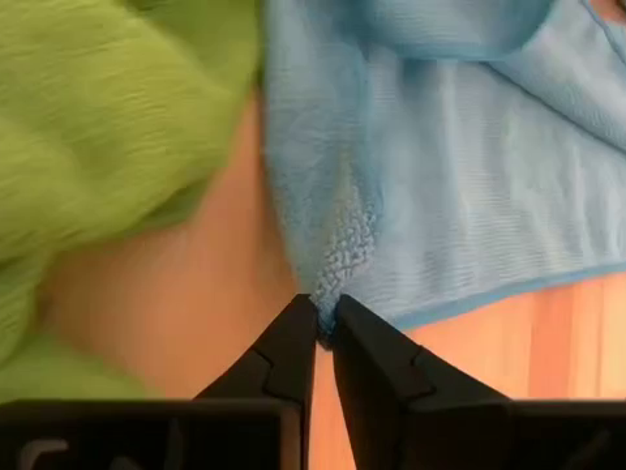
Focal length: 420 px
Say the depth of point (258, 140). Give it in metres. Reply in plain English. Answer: The depth is 0.151 m.
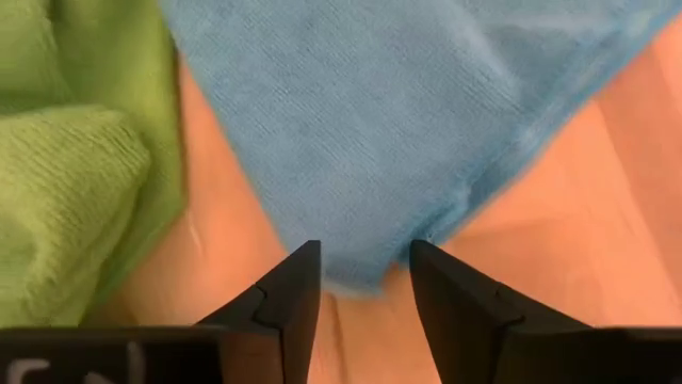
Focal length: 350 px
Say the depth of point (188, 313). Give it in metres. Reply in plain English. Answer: The depth is 0.129 m.
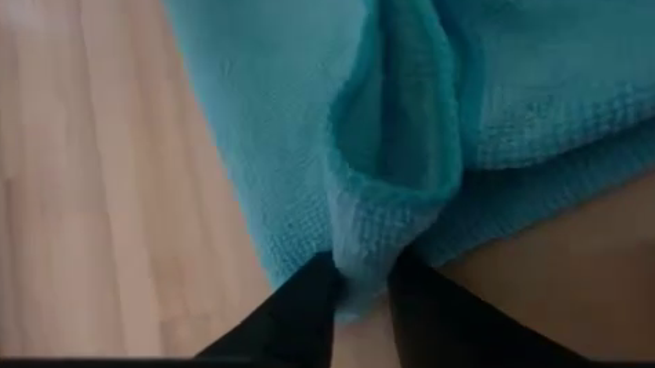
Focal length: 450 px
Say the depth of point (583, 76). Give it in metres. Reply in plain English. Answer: The depth is 0.083 m.
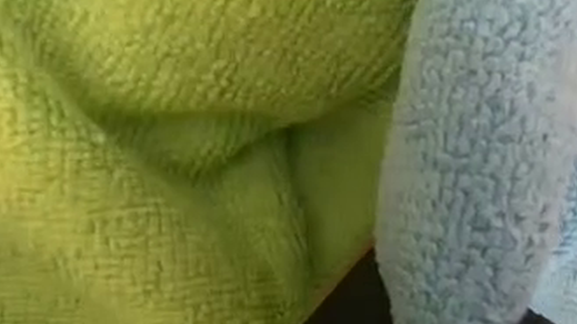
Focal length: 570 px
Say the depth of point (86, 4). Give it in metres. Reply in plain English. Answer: The depth is 0.097 m.
